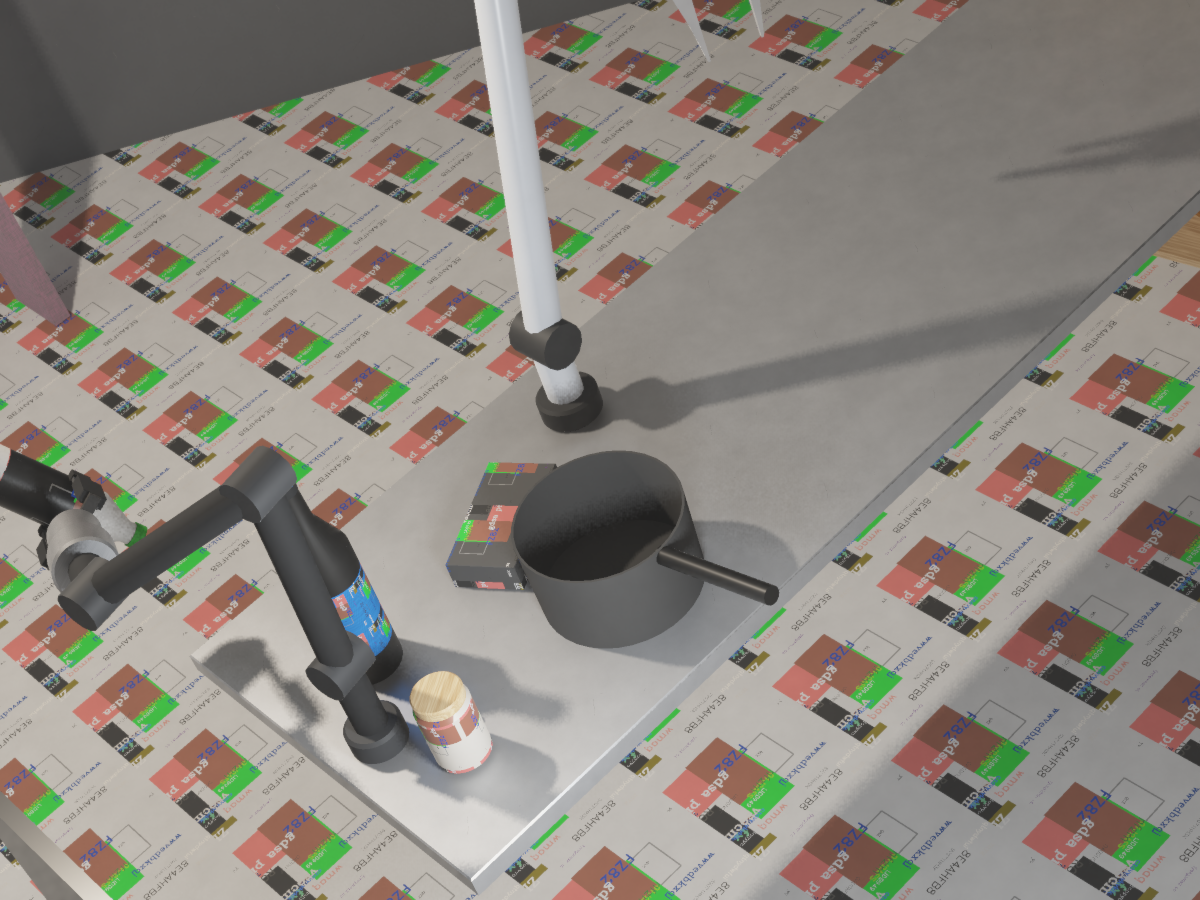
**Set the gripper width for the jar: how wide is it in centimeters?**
6 cm.

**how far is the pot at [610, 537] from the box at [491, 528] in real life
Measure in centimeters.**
14 cm.

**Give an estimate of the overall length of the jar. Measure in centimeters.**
12 cm.

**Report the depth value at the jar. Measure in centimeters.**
235 cm.

